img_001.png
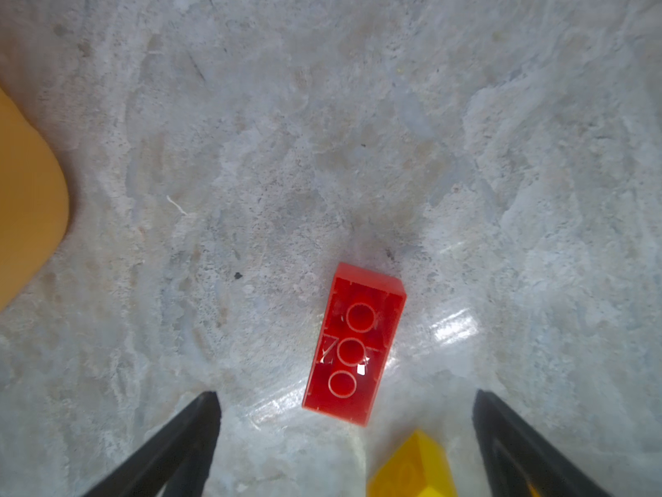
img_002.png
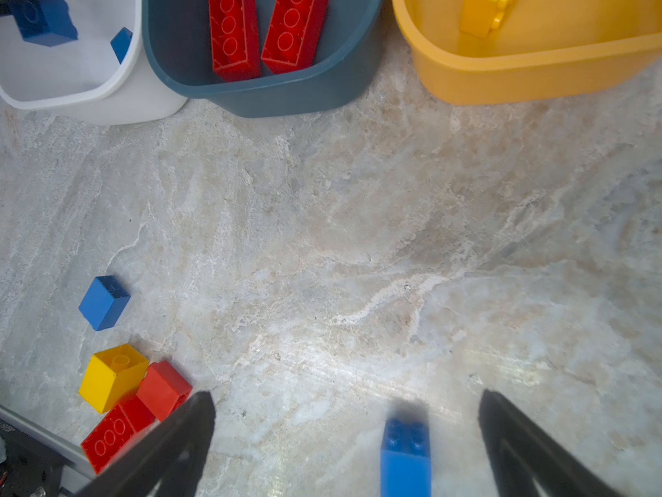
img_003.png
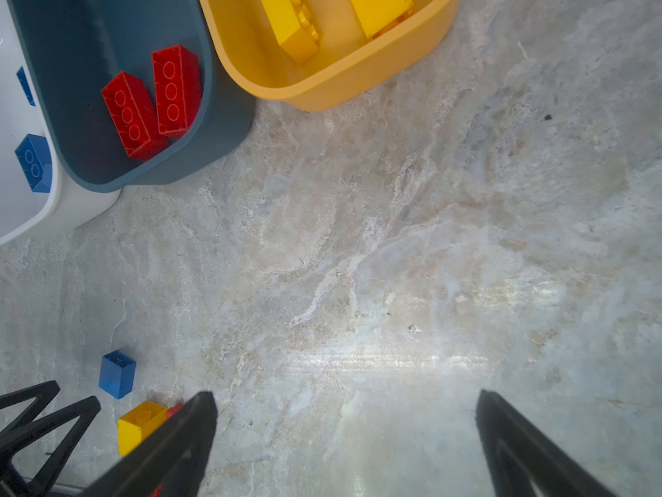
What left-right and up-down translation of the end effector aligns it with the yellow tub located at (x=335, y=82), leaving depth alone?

left: 0.5 cm, up: 9.6 cm

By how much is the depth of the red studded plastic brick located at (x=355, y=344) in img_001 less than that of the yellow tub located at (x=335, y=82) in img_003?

4.5 cm

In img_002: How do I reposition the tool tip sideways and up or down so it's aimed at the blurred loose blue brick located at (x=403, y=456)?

right: 3.7 cm, down: 10.2 cm

